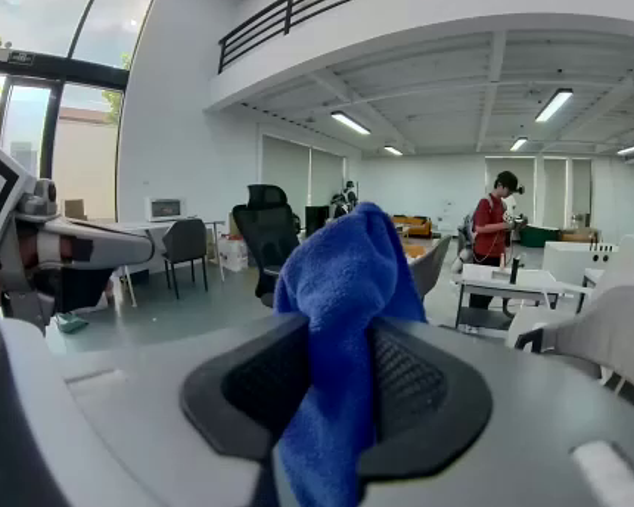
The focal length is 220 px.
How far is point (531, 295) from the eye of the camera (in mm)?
1081

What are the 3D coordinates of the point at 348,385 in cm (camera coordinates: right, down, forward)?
(1.3, 6.1, 9.8)

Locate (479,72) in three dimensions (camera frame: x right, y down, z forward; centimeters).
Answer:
(188.1, -201.8, 162.8)

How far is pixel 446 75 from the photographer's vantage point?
186.4cm

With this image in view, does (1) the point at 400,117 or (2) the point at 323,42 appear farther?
(1) the point at 400,117

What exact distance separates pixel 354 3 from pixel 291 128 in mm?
3140

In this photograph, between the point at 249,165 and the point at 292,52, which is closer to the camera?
the point at 292,52

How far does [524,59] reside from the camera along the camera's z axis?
1157 millimetres

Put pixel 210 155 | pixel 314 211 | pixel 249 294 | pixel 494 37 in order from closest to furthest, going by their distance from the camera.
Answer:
pixel 494 37 → pixel 249 294 → pixel 210 155 → pixel 314 211

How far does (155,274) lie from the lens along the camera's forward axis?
2.72m

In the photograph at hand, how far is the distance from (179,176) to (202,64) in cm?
178.5

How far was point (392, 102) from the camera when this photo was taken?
2818 millimetres

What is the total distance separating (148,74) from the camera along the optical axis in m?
2.03

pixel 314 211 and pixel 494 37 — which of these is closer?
pixel 494 37

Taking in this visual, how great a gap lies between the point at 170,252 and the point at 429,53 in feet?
10.67

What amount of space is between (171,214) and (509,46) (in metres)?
3.94

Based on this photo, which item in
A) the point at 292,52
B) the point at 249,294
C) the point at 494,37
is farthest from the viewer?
the point at 249,294

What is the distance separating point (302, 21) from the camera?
1.65m

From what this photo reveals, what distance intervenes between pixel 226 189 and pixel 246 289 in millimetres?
1857

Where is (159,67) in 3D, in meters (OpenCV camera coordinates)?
(-2.279, -2.406, 2.089)

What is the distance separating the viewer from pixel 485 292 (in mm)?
1268

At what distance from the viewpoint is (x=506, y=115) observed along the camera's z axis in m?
2.57

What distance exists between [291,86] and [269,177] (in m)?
1.92
